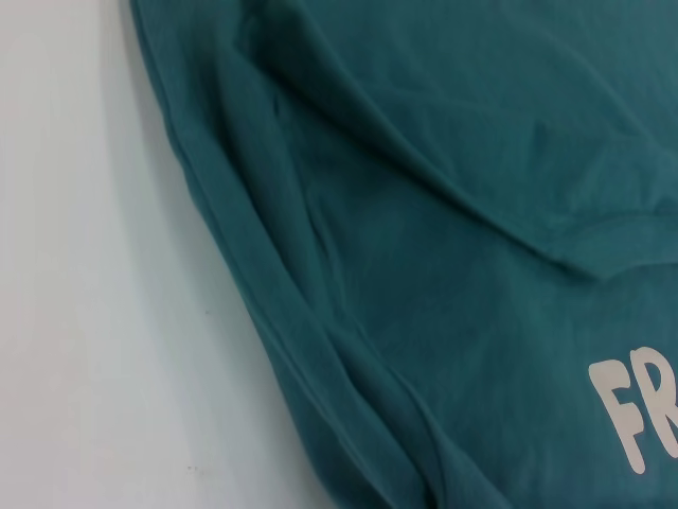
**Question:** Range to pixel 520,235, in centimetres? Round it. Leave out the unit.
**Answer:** 29

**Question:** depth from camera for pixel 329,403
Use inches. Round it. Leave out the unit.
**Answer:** 8

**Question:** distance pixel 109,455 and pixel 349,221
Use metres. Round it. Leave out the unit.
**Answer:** 0.11

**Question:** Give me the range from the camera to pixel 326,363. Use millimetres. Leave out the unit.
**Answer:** 207

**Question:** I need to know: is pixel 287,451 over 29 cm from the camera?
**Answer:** no

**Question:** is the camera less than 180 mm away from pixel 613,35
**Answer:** no

